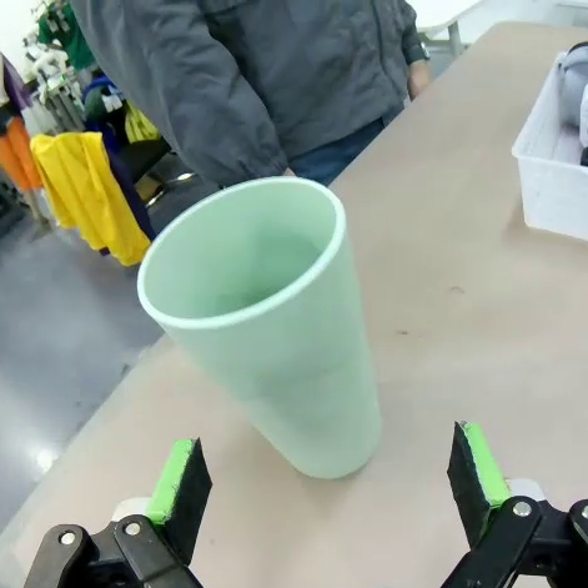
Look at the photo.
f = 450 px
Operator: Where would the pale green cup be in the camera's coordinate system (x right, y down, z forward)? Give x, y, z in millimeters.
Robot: (-23, -12, 231)
